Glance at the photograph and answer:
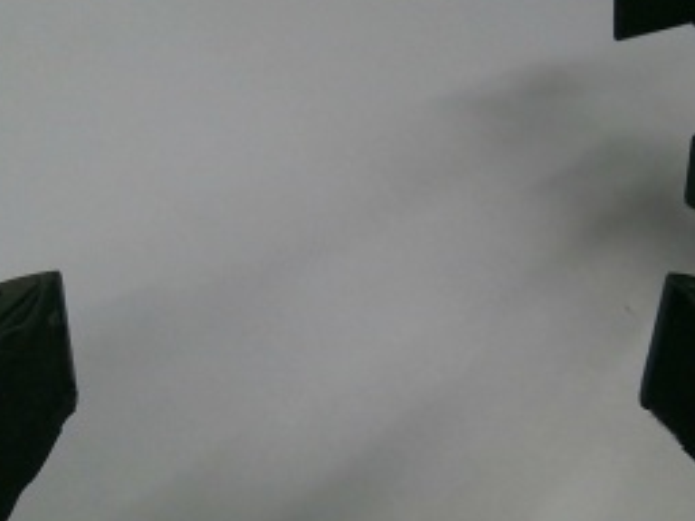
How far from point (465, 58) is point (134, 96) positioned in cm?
15.9

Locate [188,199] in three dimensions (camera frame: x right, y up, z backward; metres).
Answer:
(-0.048, 0.018, -0.176)

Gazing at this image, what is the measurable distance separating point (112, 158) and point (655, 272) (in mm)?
201

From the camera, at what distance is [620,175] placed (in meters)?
0.266

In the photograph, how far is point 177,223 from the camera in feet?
0.555

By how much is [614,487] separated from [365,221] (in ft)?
0.353

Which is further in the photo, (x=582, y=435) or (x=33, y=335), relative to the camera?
(x=582, y=435)

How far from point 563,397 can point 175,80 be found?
0.543ft

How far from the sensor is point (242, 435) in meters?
0.138

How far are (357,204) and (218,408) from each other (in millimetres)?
87

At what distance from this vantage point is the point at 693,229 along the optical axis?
26.1 cm

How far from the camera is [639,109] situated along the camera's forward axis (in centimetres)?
31.0

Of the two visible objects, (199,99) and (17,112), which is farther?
(199,99)

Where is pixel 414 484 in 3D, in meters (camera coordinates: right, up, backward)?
(0.016, -0.056, -0.146)

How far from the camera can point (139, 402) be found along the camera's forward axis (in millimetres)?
134

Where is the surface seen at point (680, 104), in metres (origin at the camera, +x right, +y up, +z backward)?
(0.180, 0.084, -0.331)

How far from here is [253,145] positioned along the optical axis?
7.84 inches

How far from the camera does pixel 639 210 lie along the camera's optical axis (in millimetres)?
255

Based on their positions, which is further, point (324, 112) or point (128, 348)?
point (324, 112)

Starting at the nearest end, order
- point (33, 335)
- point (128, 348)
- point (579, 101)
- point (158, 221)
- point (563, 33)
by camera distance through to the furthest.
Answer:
point (33, 335) < point (128, 348) < point (158, 221) < point (579, 101) < point (563, 33)

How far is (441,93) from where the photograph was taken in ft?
0.845

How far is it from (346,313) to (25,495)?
9.2 cm

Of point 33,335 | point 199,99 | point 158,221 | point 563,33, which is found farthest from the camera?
point 563,33
